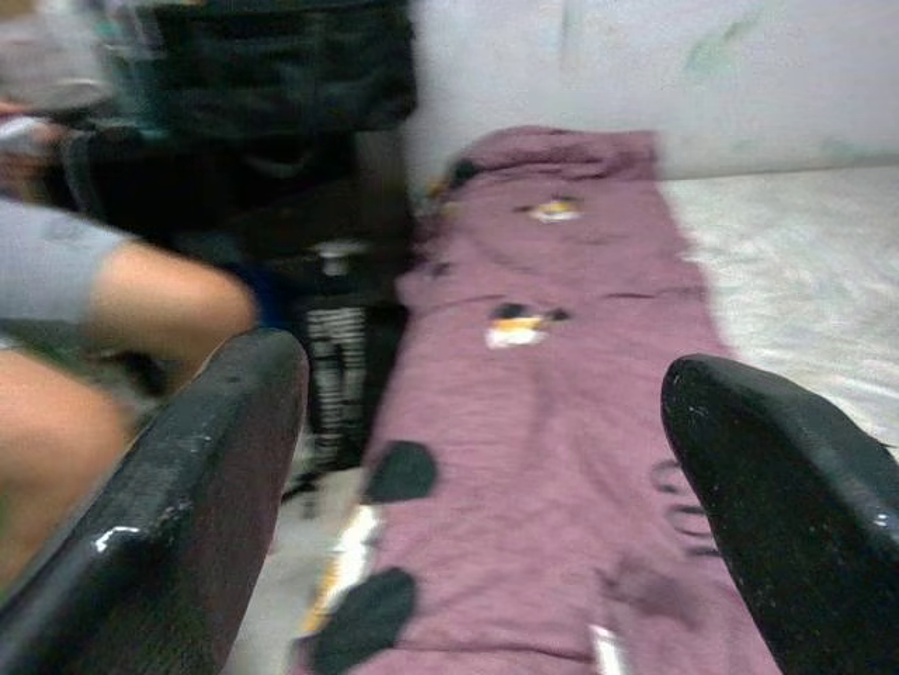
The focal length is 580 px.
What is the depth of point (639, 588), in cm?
37.4
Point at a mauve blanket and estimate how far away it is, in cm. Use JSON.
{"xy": [556, 526], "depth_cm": 52.2}
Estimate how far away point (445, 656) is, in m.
0.424
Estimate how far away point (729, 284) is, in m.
0.905
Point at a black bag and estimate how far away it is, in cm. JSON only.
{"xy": [260, 69], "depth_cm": 95.7}
